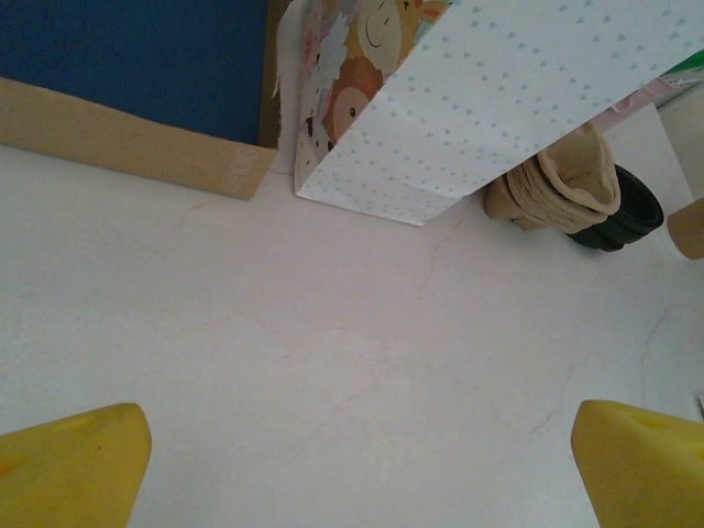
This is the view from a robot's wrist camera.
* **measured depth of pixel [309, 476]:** 0.245m
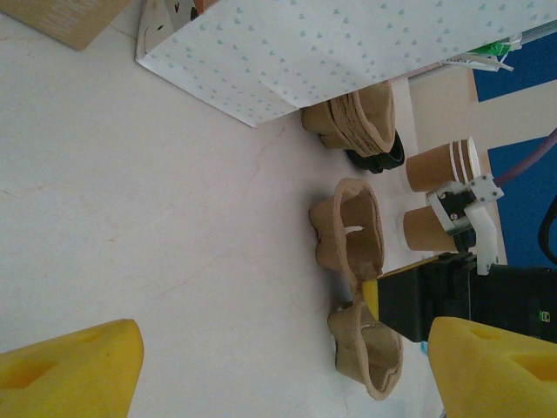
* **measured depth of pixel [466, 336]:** 0.076m
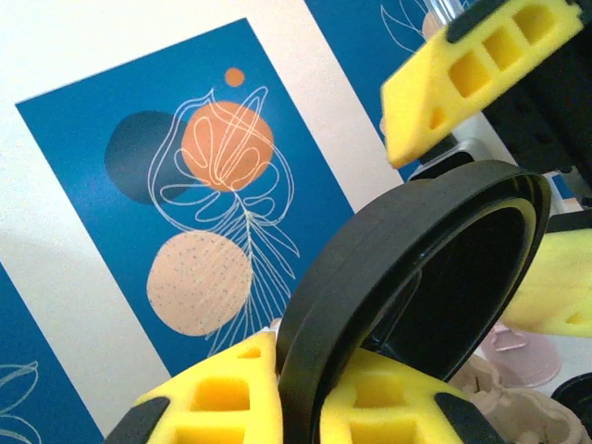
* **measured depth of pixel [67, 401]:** 0.537m
